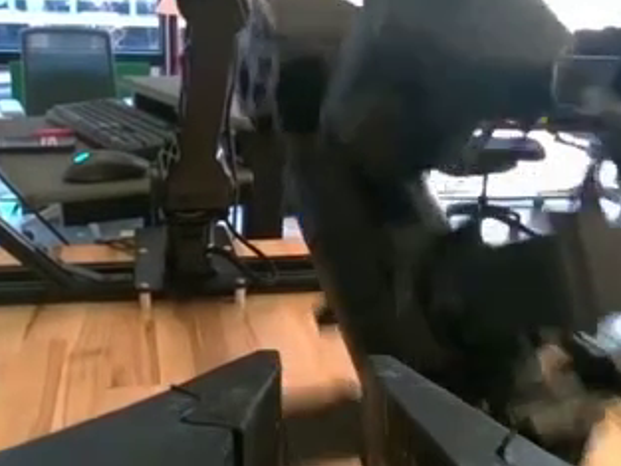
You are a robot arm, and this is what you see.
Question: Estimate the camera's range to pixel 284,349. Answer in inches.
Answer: 25.0 inches.

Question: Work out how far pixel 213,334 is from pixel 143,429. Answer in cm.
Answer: approx 59.8 centimetres

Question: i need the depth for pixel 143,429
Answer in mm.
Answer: Somewhere near 68 millimetres.

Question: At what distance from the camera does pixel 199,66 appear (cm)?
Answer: I'd estimate 57.1 centimetres.

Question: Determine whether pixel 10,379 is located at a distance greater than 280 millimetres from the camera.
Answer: yes

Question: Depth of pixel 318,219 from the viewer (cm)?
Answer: Its depth is about 24.3 centimetres.

